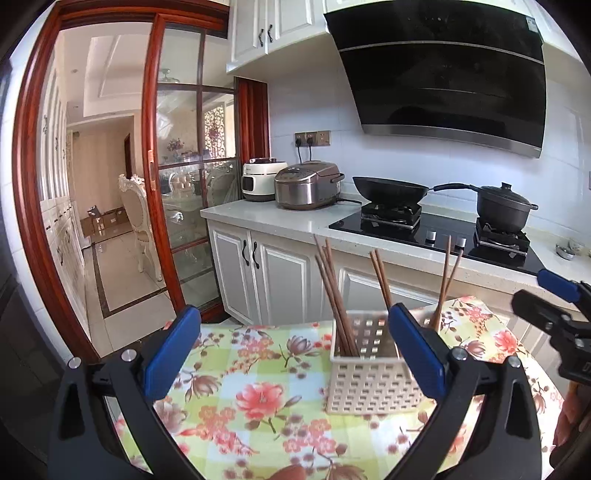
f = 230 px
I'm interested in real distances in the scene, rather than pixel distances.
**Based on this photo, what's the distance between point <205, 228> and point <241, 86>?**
1.02 m

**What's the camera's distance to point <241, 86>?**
1.28 m

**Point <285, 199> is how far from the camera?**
1.06 m

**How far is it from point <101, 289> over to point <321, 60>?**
2.86 m

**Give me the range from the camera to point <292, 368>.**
0.35 m

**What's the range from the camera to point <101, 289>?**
1.80 m

